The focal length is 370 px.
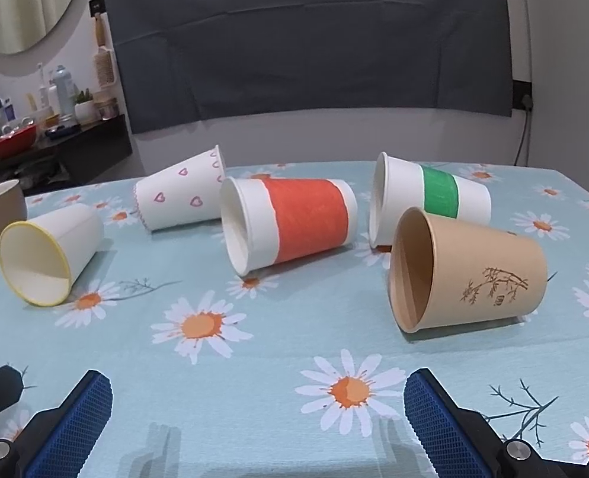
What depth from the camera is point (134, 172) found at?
108.2 centimetres

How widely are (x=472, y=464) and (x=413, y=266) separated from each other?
16.4cm

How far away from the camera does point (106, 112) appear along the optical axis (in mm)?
964

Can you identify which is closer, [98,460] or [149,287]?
[98,460]

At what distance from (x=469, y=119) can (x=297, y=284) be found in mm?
927

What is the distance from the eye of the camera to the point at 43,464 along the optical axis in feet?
0.182

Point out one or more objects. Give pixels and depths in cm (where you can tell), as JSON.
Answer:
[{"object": "red-banded cup", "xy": [290, 223], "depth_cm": 24.4}, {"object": "brown cup", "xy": [468, 279], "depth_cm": 16.9}, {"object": "yellow-rimmed white cup", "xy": [50, 253]}, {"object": "green-banded cup", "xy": [432, 202], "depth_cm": 25.4}]

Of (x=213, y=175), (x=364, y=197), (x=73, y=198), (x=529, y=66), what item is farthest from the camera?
(x=529, y=66)

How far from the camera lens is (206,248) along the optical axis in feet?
1.020

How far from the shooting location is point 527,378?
160 mm

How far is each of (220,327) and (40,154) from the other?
0.874m

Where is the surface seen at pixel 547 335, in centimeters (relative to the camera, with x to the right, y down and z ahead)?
(16.4, 5.6, 18.6)

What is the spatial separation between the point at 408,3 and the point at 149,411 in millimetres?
1037

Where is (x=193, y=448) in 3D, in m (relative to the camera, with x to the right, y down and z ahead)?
(-0.044, 0.095, 0.141)

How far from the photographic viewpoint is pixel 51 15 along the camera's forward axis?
0.830 metres

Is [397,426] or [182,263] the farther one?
[182,263]

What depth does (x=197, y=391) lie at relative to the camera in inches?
6.78

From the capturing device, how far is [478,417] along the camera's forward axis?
0.080 meters
